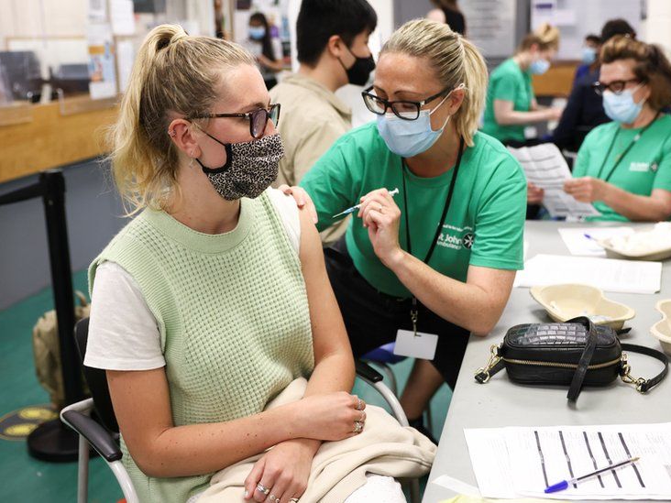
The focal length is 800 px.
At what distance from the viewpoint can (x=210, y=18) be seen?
6714mm

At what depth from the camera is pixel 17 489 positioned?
261 centimetres

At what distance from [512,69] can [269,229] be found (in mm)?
4464

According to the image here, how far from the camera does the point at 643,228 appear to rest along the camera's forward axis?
8.41ft

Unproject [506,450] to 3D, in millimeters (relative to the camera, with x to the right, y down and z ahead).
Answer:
(267, 311, 1237)

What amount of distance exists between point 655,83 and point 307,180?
58.0 inches

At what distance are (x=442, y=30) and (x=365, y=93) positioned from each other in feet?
0.80

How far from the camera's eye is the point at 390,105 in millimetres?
1919

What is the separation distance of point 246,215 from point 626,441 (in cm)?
80

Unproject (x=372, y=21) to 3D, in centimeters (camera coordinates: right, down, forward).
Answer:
(14, -85, 295)

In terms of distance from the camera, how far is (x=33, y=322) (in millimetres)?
4221

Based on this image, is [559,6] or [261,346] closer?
[261,346]

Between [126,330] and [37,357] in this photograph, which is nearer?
[126,330]

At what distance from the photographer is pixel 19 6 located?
4453 mm

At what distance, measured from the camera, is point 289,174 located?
2.69 meters

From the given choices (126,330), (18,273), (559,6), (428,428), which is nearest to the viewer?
(126,330)

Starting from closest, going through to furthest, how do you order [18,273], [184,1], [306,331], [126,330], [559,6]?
[126,330]
[306,331]
[18,273]
[184,1]
[559,6]

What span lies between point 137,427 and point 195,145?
20.1 inches

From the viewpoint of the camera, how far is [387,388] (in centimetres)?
174

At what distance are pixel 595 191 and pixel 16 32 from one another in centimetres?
332

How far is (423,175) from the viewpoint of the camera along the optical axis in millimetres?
2053

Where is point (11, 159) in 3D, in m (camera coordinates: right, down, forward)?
(-1.69, -0.48, 4.21)

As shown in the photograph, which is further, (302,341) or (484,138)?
(484,138)
